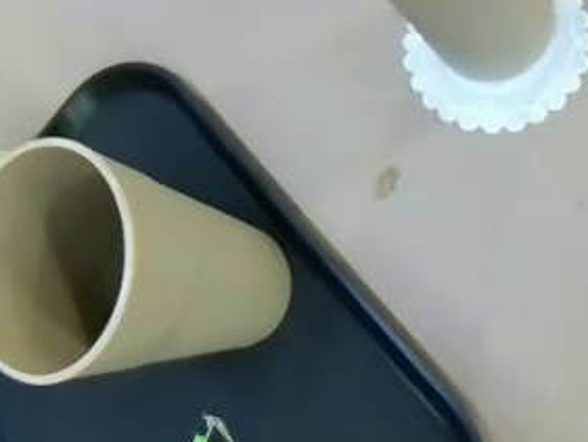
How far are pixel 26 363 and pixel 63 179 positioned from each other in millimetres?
72

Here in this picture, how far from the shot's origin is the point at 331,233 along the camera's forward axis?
0.389 metres

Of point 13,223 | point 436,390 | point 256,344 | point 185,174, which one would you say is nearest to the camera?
point 13,223

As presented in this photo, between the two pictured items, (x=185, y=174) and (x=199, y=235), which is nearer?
(x=199, y=235)

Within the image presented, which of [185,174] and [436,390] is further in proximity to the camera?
[185,174]

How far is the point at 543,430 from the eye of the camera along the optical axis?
335 millimetres

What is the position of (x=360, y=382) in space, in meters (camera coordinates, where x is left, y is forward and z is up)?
(-0.032, 0.370, -0.080)

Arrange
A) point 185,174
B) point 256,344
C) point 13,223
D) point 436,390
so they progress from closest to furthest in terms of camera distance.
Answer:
point 13,223
point 436,390
point 256,344
point 185,174

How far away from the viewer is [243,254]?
0.338m

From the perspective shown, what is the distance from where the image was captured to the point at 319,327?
382 millimetres

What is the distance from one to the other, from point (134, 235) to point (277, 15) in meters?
0.213

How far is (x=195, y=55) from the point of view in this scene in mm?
437

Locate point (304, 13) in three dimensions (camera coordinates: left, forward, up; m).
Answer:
(-0.004, 0.412, 0.115)

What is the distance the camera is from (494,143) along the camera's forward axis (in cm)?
36.2

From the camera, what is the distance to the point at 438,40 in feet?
1.018

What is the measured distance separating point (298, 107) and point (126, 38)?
13.2cm

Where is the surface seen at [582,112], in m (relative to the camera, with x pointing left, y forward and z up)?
(-0.139, 0.346, 0.054)

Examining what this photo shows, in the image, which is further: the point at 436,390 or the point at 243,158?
the point at 243,158

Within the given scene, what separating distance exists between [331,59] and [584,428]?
0.230 m

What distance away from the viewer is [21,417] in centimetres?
45.4

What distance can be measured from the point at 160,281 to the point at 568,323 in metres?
0.192

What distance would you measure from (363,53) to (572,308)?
0.171 m

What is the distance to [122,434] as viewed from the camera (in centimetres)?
42.1
